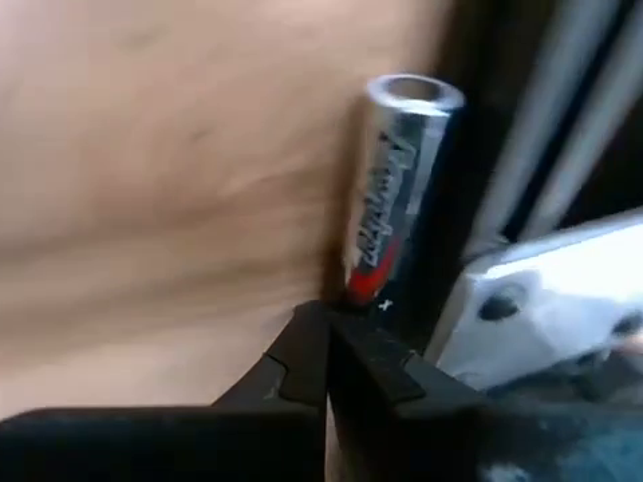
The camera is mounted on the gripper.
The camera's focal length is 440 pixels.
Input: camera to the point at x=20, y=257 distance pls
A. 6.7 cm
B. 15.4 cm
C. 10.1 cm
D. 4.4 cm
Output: A
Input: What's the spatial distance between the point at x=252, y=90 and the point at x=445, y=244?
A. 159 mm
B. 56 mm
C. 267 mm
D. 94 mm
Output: B
